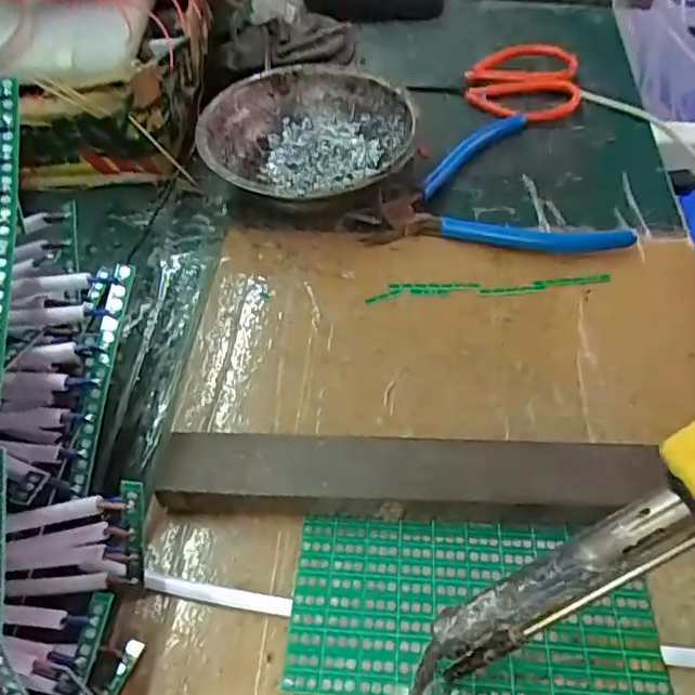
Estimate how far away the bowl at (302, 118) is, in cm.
38.3
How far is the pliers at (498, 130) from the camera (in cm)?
38.1
